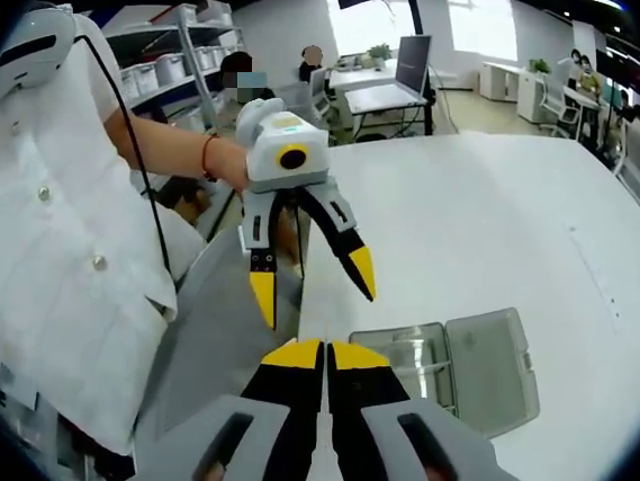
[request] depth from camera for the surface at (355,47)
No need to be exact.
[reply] 3.3 meters
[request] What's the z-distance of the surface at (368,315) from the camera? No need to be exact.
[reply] 0.3 meters
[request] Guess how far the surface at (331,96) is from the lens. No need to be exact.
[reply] 2.7 meters
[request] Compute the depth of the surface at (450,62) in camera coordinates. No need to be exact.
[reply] 3.1 meters
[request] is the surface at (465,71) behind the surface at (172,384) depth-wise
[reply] Yes
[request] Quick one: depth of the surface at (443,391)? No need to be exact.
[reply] 0.2 meters
